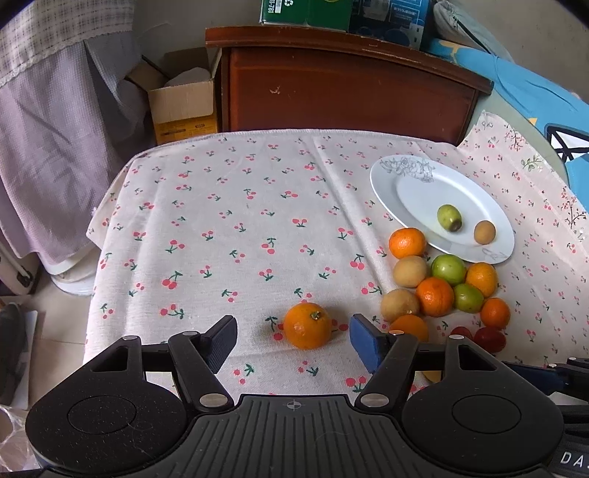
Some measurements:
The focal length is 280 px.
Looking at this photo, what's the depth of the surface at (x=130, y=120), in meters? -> 0.388 meters.
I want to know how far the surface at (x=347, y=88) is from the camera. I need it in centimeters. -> 34.7 centimeters.
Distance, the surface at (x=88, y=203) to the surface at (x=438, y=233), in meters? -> 0.559 meters.
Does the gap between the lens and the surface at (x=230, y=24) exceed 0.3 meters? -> Yes.
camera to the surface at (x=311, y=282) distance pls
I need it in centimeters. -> 21.2 centimeters.
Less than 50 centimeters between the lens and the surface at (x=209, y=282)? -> Yes.
